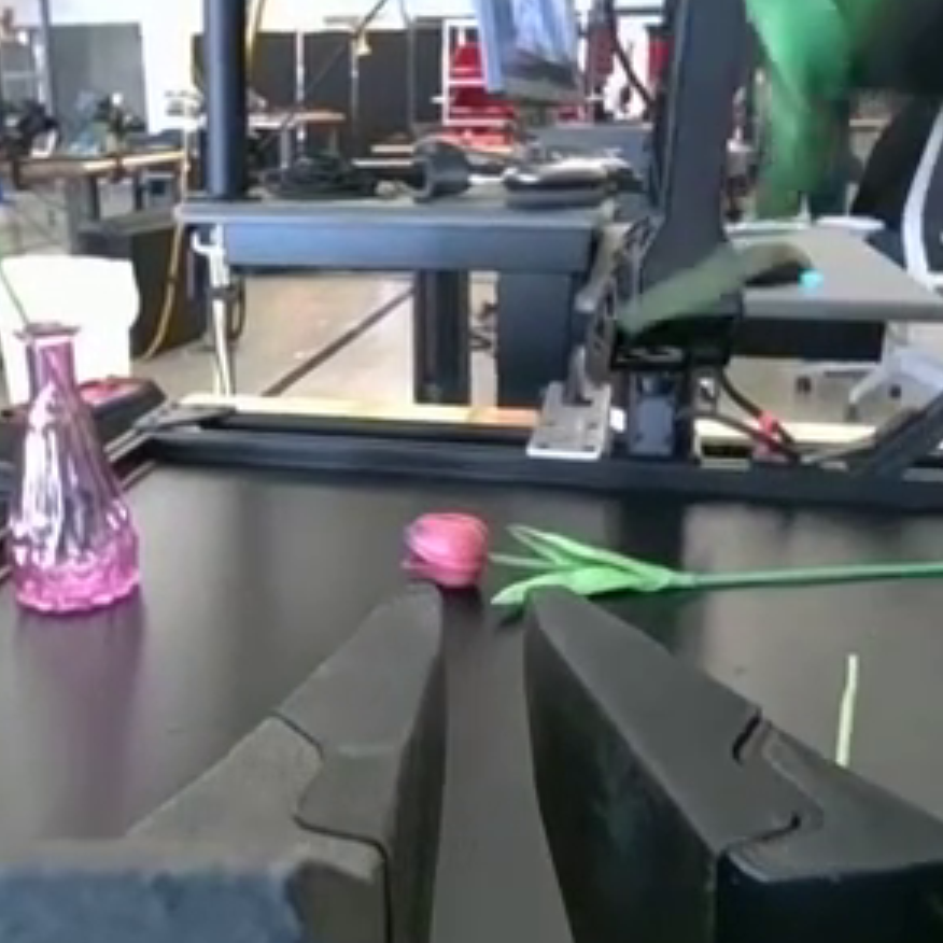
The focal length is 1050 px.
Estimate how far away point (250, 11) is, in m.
1.13
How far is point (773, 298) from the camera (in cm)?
102.2
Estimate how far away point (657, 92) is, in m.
0.62
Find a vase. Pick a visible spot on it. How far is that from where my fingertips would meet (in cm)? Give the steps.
Where the fingertips would meet: pixel (491, 628), depth ≈ 11.0 cm
Vase: pixel (72, 537), depth ≈ 53.5 cm
Forward = object depth - fingertip depth = 53.5 - 11.0 = 42.5 cm
Right of the fingertips ≈ -17.5 cm
Down from the fingertips ≈ 2.8 cm
Total distance = √(forward² + right² + down²) = √(42.5² + (-17.5)² + 2.8²) = 46.0 cm
